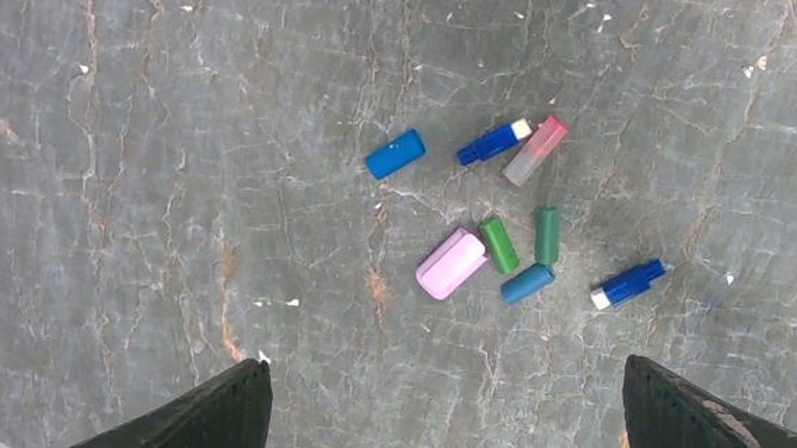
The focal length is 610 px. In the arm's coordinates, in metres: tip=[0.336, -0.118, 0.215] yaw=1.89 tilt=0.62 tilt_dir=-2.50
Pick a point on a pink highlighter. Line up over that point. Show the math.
Pink highlighter: at (453, 262)
Where the gripper would land: (526, 219)
Offset right in the picture: about -0.039 m
Offset up in the picture: about -0.022 m
Picture right, in the arm's axes = (cos(yaw), sin(yaw)) = (cos(1.89), sin(1.89)) = (-0.314, 0.949)
Picture up, in the arm's axes = (-sin(yaw), cos(yaw)) = (-0.949, -0.314)
Move = offset right * picture right + offset up * picture up = -0.039 * (-0.314, 0.949) + (-0.022) * (-0.949, -0.314) = (0.033, -0.030) m
Target = tip + move = (0.336, -0.118) + (0.033, -0.030) = (0.369, -0.148) m
Length of the move = sqrt(0.033^2 + (-0.030)^2) = 0.045 m
Already lined up (within 0.02 m)? 0.045 >= 0.02, so no
